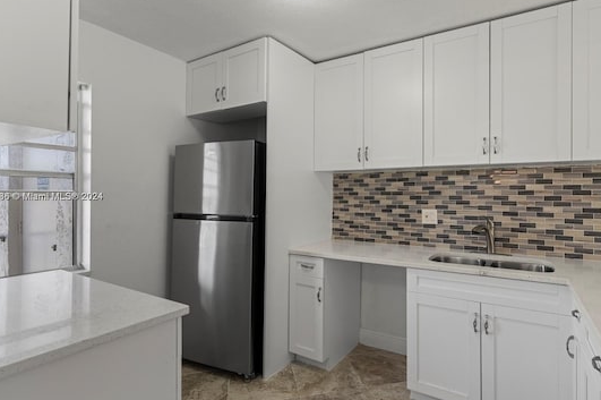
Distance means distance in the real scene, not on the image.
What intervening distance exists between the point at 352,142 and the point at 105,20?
183 cm

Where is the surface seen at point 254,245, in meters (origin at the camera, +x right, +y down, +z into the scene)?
(-0.31, 0.30, 2.36)

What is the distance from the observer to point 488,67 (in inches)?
81.9

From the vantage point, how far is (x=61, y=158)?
2364 millimetres

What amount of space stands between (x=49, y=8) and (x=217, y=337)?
2.16 metres

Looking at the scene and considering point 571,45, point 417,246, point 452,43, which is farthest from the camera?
point 417,246

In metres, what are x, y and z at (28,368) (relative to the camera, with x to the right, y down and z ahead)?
(-0.66, 0.41, 0.89)

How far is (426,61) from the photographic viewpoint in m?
2.30

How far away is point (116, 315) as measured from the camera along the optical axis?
1.14 meters

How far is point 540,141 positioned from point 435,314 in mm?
1183

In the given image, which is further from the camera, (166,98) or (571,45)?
(166,98)

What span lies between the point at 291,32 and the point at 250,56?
1.12 feet

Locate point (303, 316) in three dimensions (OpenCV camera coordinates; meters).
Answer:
(0.03, 0.85, 2.54)

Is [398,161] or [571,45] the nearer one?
[571,45]

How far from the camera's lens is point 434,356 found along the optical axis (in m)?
1.98

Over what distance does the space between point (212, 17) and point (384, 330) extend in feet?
8.68

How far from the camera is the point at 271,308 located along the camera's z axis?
244cm

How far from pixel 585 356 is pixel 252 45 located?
98.7 inches

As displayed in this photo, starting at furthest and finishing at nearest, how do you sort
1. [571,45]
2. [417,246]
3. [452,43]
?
[417,246], [452,43], [571,45]

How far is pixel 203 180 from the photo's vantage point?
101 inches

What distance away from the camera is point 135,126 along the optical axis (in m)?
2.60

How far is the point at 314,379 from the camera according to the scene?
241cm
